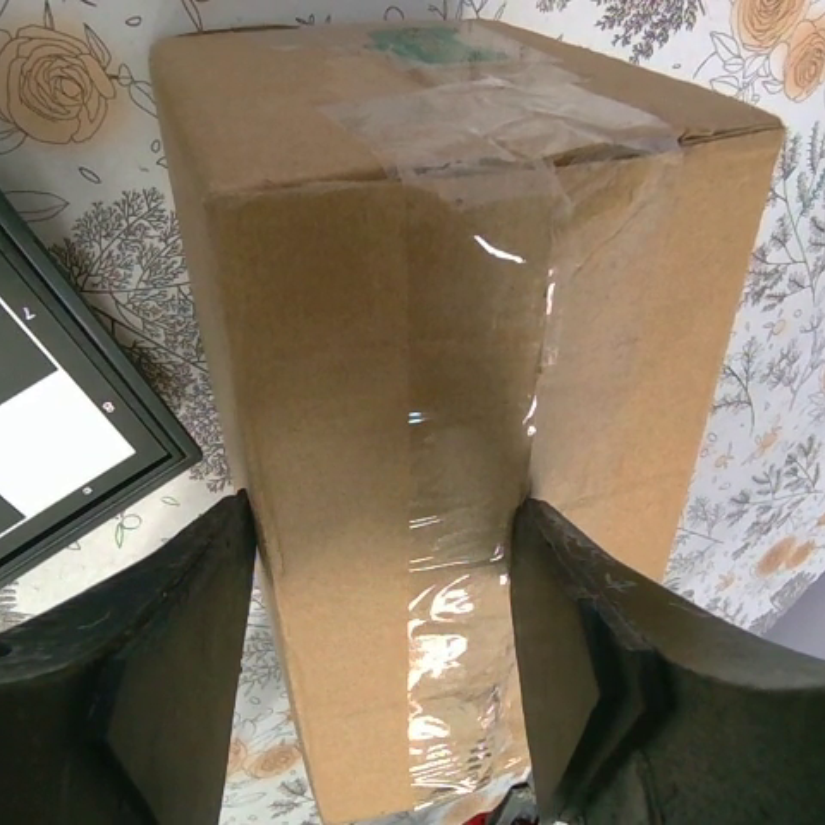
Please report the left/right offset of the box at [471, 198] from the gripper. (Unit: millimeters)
12 right
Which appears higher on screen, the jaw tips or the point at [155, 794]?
the jaw tips
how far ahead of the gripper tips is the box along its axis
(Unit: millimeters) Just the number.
7
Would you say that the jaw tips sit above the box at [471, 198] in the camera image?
no
